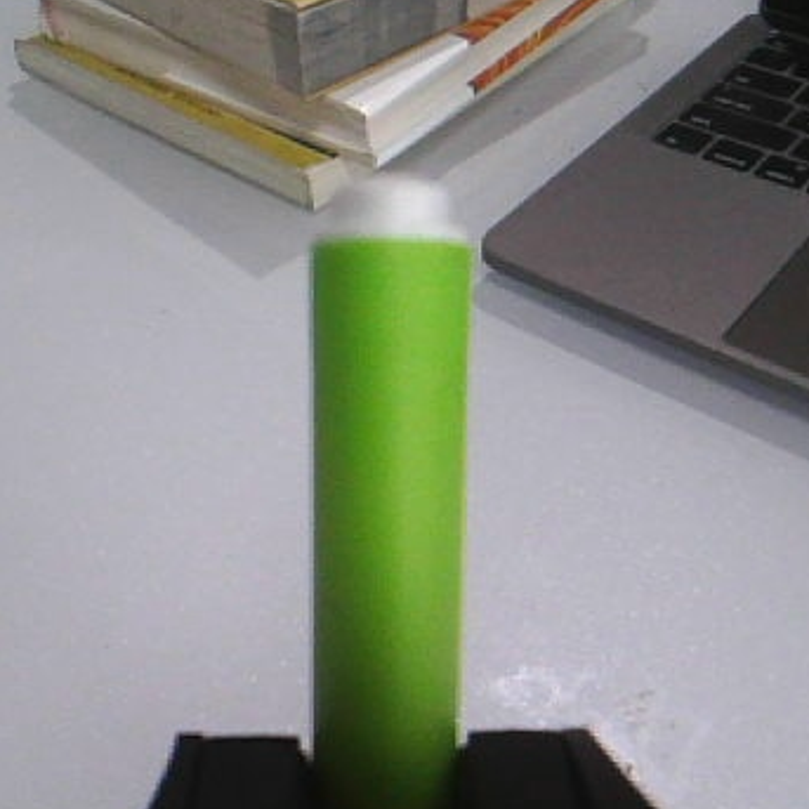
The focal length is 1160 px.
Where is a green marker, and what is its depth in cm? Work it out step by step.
Pixel: (397, 262)
Edges: (314, 639), (458, 639)
Apparent span = 458 - 314 = 144 px
Real span: about 1.3 cm
Depth = focal length * real span / apparent span = 1160 * 1.3 / 144 = 10.5 cm
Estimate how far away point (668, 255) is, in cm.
36.7
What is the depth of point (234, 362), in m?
0.35
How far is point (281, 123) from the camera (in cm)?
40.0
